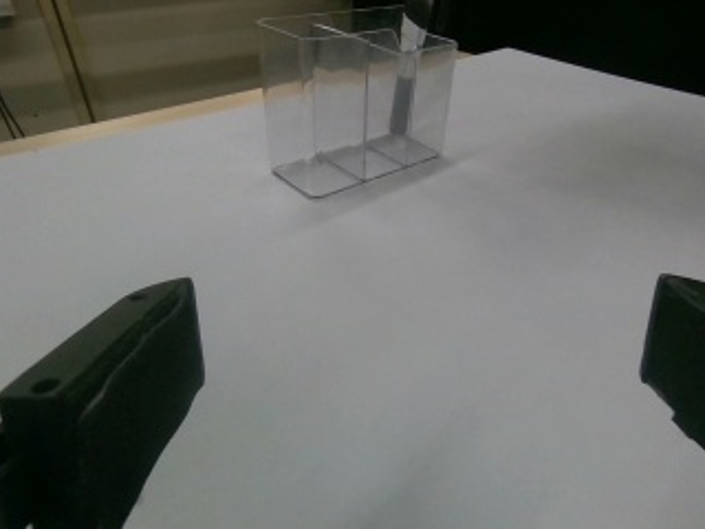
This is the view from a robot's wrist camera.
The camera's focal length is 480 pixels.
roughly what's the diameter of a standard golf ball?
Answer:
A standard golf ball is about 43 mm across.
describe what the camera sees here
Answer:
Two dark gripper jaws are open over a white table, with a clear divided plastic holder further back that has a slim greyish item standing in it.
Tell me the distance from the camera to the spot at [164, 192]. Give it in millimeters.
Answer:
326 mm
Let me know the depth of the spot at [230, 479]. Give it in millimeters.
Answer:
167 mm
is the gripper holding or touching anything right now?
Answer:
No, the jaws are open with nothing between them.
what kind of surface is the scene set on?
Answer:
It's a plain white tabletop with a light wood-coloured strip along part of its far edge.
